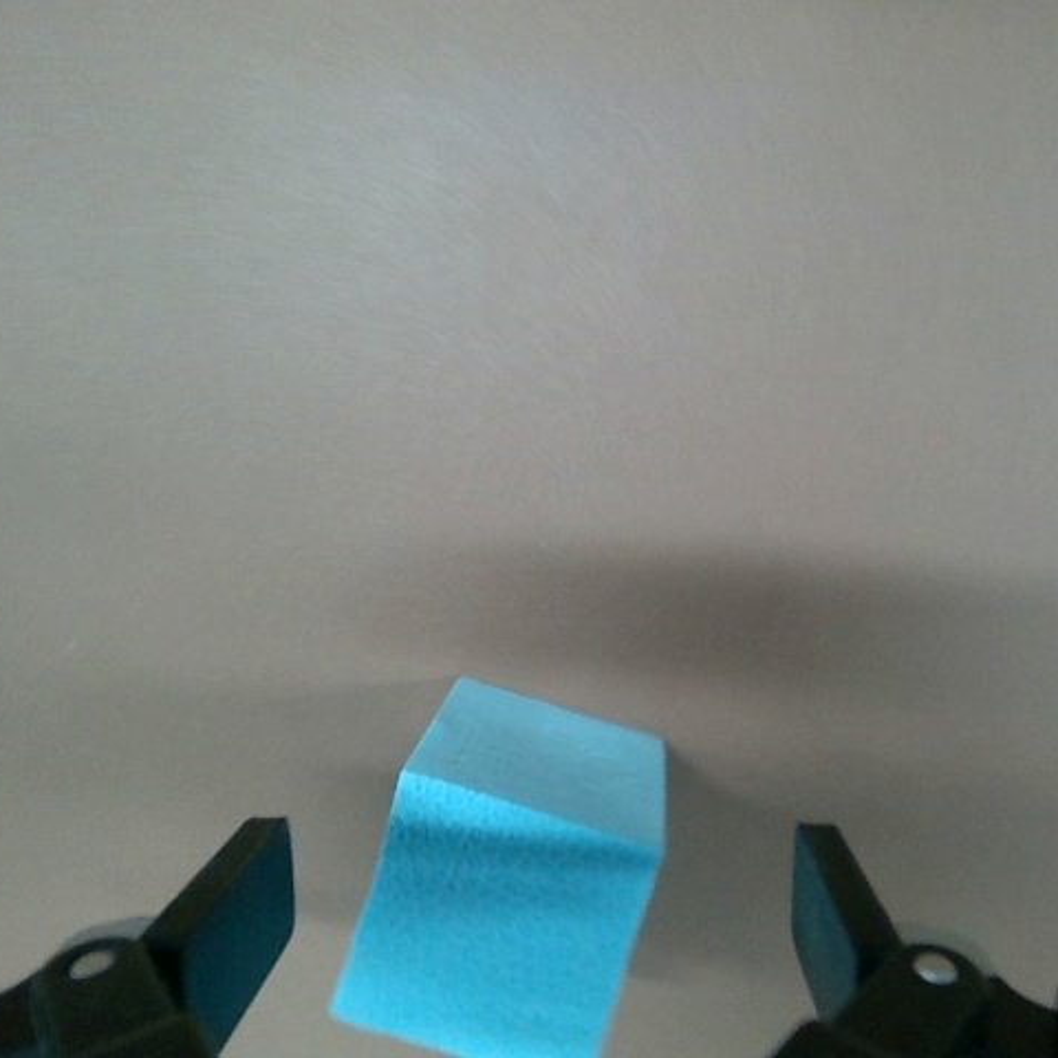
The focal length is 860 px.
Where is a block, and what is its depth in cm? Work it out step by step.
Location: (525, 836)
Edge pixels: (383, 844), (641, 922)
Size in the image = √((641 − 383)² + (922 − 844)²) = 270 px
Actual size ≈ 5.8 cm
Depth = focal length × actual size ÷ size in the image = 860 × 5.8 ÷ 270 = 18.5 cm
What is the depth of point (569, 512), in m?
0.235
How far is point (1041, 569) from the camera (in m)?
0.232
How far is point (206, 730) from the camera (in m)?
0.247
